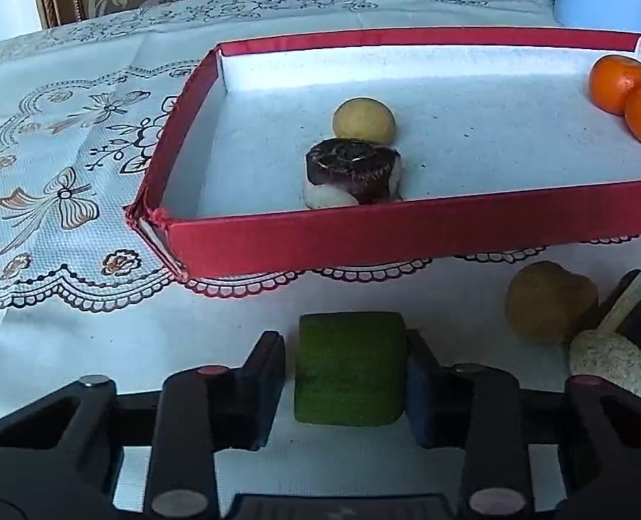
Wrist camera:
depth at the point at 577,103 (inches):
12.1
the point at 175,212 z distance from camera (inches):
8.8
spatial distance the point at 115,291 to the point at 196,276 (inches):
1.4
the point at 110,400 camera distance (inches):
3.6
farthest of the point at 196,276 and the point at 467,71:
point at 467,71
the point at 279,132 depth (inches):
11.7
